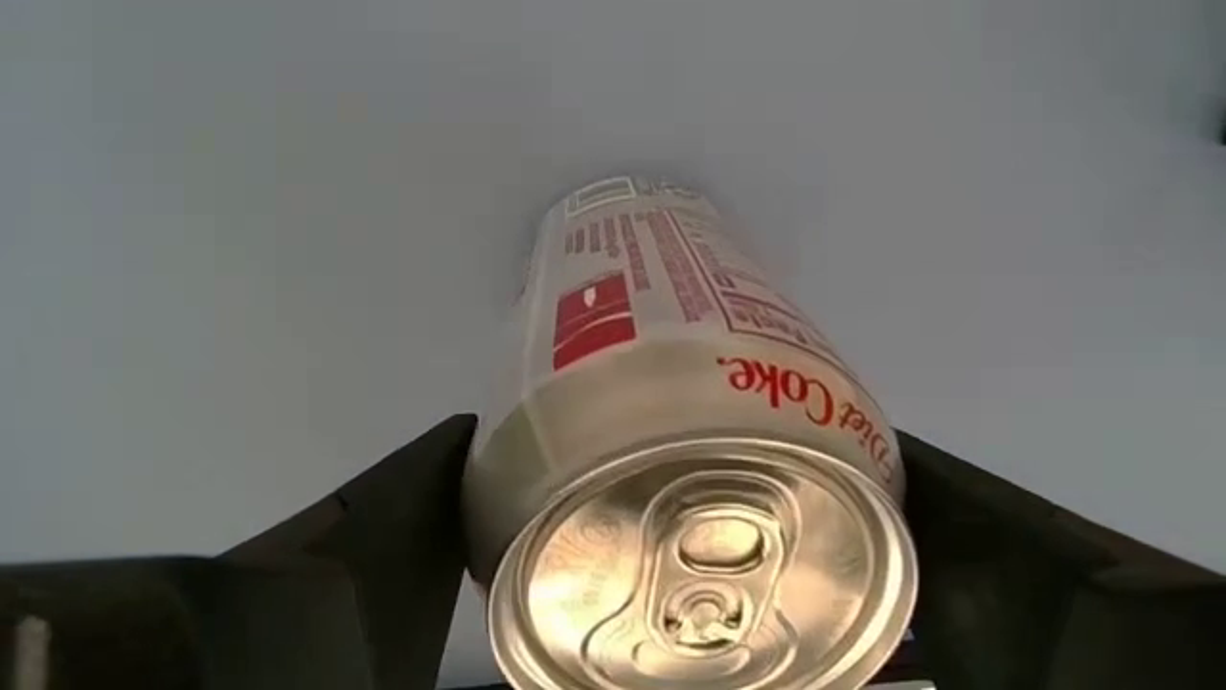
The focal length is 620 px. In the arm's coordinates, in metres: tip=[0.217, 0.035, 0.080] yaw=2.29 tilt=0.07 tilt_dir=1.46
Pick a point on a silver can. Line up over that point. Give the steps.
Silver can: pixel (692, 554)
Spot straight below the gripper: (680, 454)
Gap right in the picture: about -0.003 m
Gap up in the picture: about 0.008 m, after correcting for the viewing angle (in raw pixels, the point is below the landing spot)
Picture right, in the arm's axes = (cos(yaw), sin(yaw)) = (cos(2.29), sin(2.29)) = (-0.659, 0.752)
Picture up, in the arm's axes = (-sin(yaw), cos(yaw)) = (-0.752, -0.659)
Move = gap right * picture right + gap up * picture up = -0.003 * (-0.659, 0.752) + 0.008 * (-0.752, -0.659) = (-0.004, -0.008) m
Goal = tip + move = (0.217, 0.035) + (-0.004, -0.008) = (0.213, 0.027) m
Distance to move = sqrt((-0.004)^2 + (-0.008)^2) = 0.009 m
Lined up before moving (within 0.02 m)? 0.009 < 0.02, so yes
